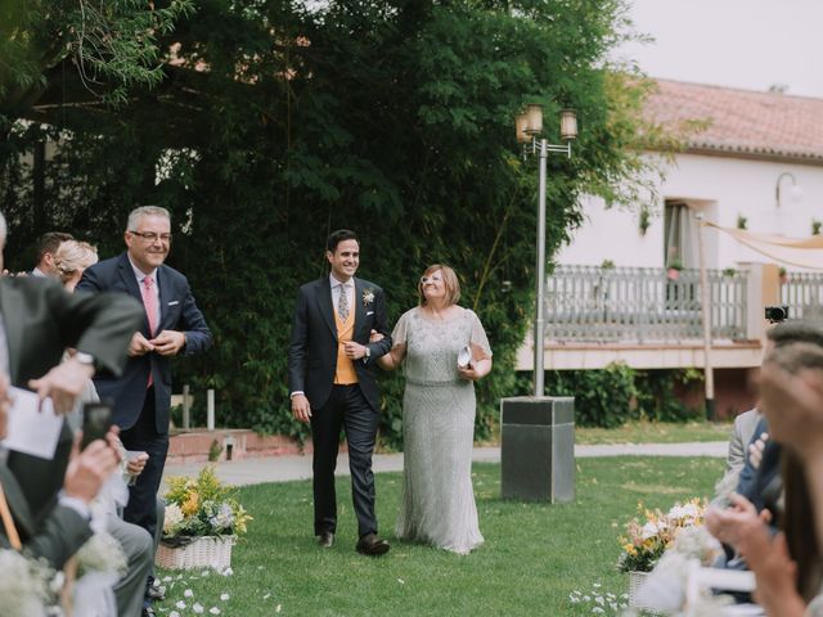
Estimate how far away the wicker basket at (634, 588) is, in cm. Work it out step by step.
Edges: (647, 572), (630, 606)
True size ≈ 20.9 cm
Size in pixels = √((647 − 630)² + (606 − 572)²) = 38 px
Focal length ≈ 1280 px
Distance = focal length × true size / size in pixels = 1280 × 20.9 / 38 = 704.0 cm
